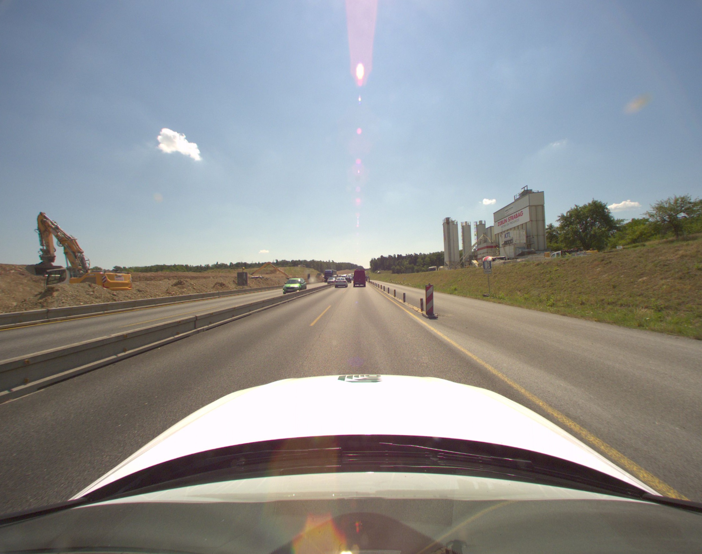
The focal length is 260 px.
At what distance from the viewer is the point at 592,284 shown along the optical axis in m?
14.0

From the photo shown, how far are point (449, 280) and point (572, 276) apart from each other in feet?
66.0

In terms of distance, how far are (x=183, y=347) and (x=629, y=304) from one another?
16320 millimetres

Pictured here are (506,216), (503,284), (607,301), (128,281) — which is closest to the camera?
(607,301)

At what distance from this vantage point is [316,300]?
690 inches

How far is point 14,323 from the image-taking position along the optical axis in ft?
21.9

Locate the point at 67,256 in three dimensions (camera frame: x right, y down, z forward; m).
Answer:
(-24.94, -1.66, 22.72)

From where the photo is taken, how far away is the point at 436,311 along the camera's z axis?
11471mm

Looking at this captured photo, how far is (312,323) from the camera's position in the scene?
351 inches

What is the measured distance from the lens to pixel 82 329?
8.53m

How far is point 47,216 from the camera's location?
23.5 meters

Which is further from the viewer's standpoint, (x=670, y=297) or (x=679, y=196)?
(x=679, y=196)

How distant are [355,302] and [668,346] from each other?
12374 mm

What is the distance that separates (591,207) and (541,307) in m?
57.6

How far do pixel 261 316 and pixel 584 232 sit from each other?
6442 cm

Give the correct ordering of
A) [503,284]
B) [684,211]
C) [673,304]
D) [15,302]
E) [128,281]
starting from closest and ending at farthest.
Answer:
[15,302], [673,304], [503,284], [128,281], [684,211]

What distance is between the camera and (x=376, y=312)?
36.7ft

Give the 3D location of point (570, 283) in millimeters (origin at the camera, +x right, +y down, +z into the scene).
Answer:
(12596, 456, 15391)

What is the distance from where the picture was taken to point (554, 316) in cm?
967

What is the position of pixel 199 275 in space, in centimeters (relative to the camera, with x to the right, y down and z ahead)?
(-4043, -5, 6801)

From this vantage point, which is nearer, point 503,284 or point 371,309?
point 371,309

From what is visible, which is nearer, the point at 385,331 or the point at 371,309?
the point at 385,331

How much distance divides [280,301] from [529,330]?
40.6 feet
